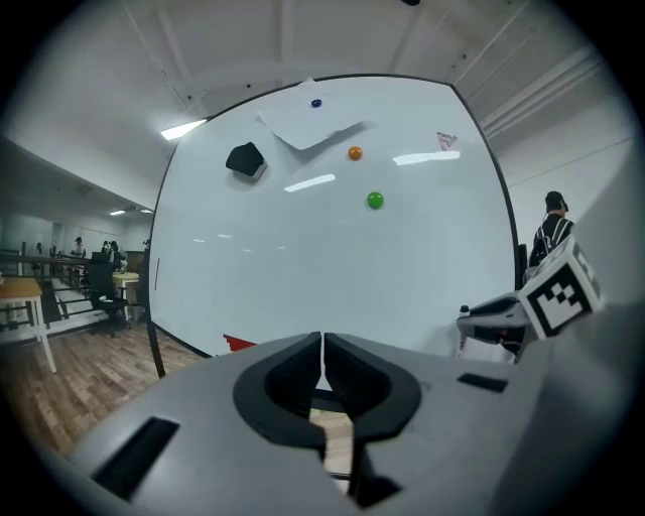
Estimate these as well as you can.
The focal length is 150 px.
What's the z-distance of the black eraser from the camera, in inches? Answer in a sentence. The camera is 12.1 in from the black eraser.
Need the closer of the spot at (427, 154) and the paper sheet near (308, 125) to the camera. Tell me briefly. Going with the spot at (427, 154).
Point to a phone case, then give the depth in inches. I can't find the phone case in this picture.
